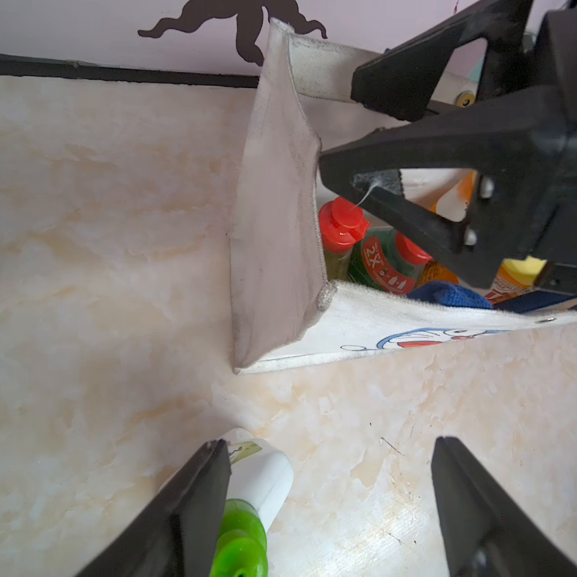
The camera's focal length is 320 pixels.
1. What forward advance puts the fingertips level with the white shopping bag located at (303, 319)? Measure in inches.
~2.9 in
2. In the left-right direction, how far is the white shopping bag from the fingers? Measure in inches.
left 0.5 in
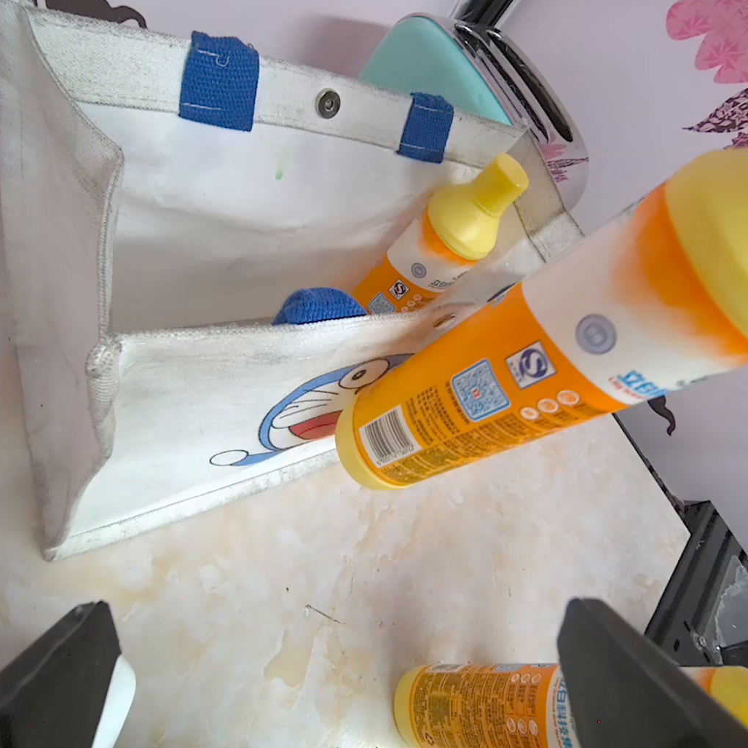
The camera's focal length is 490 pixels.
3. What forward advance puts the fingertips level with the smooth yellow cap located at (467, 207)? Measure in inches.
~10.5 in
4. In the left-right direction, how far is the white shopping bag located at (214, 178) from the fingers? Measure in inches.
left 2.5 in
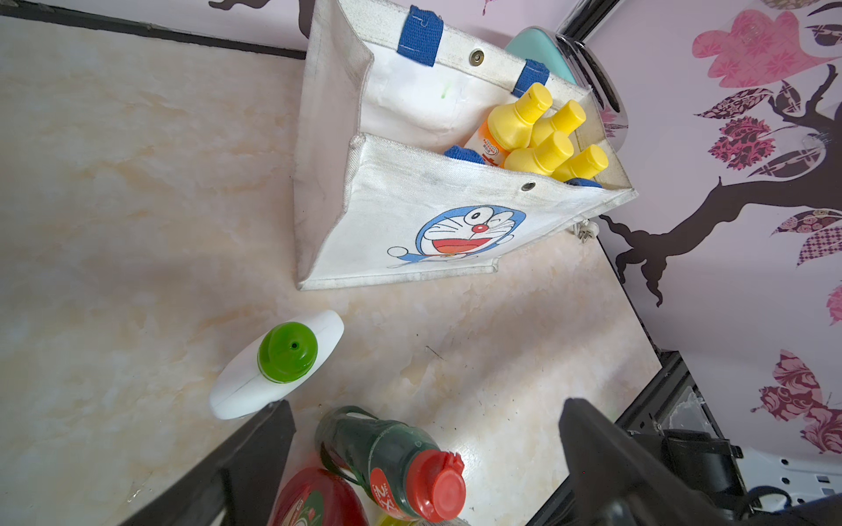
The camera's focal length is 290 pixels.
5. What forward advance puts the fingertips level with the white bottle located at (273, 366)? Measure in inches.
~1.7 in
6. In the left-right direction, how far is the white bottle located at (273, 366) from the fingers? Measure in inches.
left 2.9 in
